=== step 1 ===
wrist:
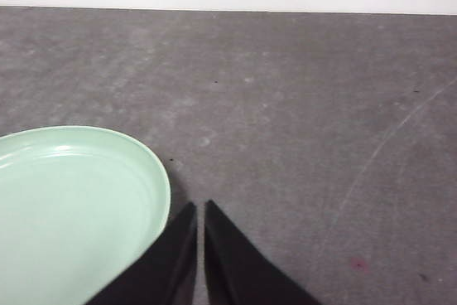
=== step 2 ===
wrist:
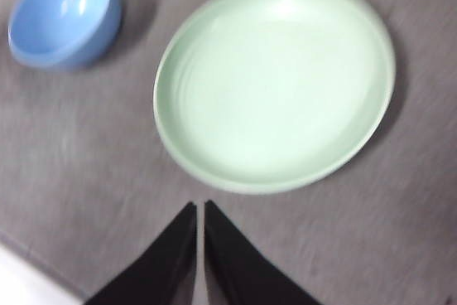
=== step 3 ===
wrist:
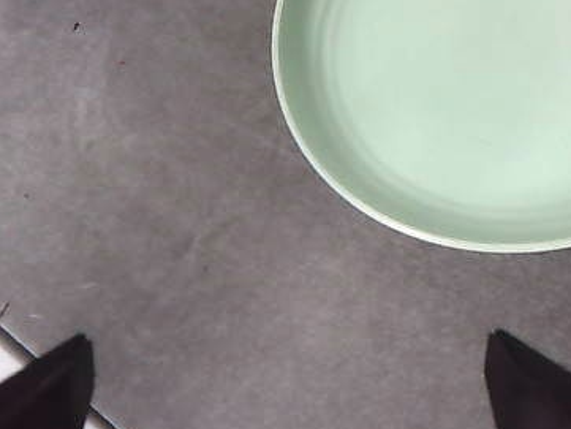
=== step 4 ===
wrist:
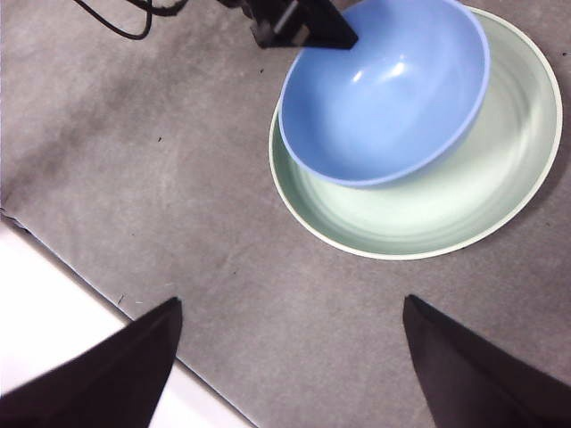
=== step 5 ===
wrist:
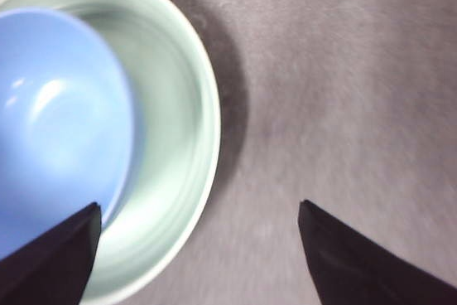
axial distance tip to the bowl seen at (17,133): 13.0 centimeters.
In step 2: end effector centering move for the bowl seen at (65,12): 16.5 centimeters to the left; 3.3 centimeters up.
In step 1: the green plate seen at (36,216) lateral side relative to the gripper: Left.
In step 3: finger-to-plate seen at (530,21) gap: 22.5 centimeters.
